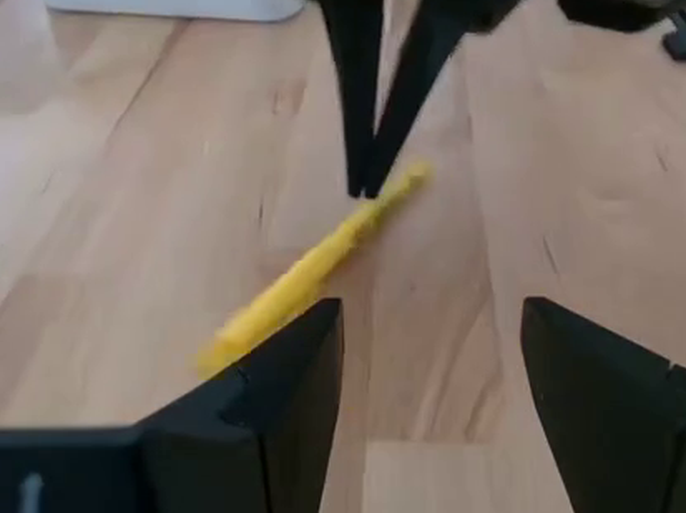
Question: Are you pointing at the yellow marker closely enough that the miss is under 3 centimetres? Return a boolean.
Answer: false

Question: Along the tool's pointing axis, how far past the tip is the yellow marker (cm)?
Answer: ~8.6 centimetres

